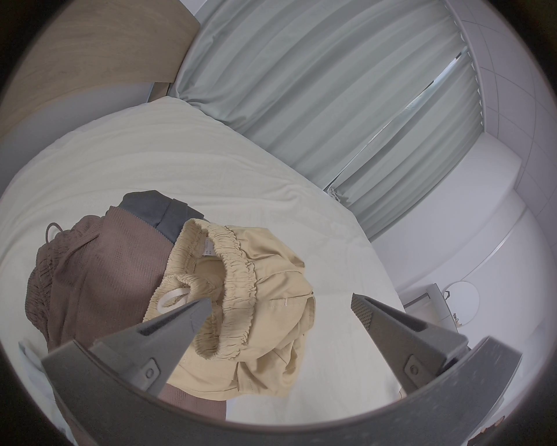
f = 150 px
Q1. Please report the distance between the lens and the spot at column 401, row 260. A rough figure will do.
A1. 68 inches

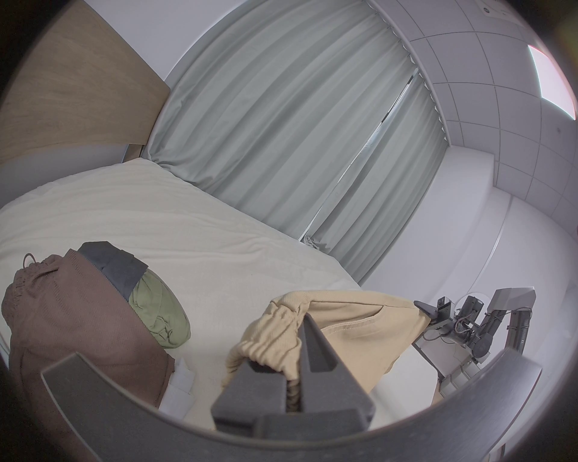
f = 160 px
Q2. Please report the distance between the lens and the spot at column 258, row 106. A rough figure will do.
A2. 34 inches

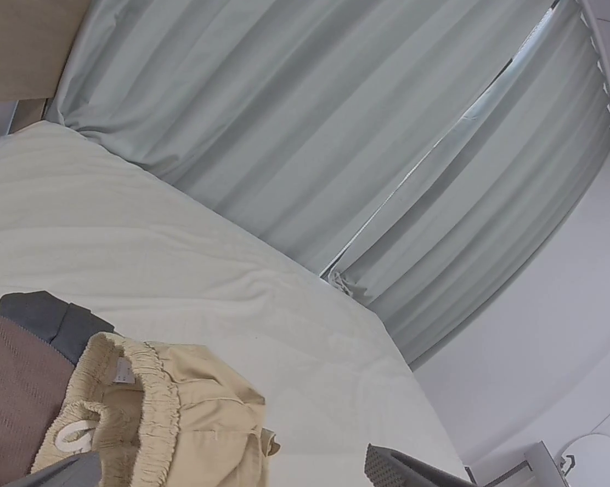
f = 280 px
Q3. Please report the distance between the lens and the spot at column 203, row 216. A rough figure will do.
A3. 39 inches

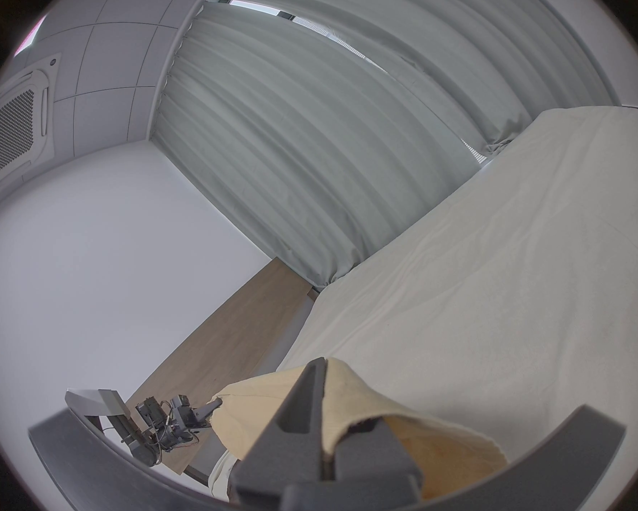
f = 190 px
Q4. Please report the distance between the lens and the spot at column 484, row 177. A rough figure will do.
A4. 25 inches

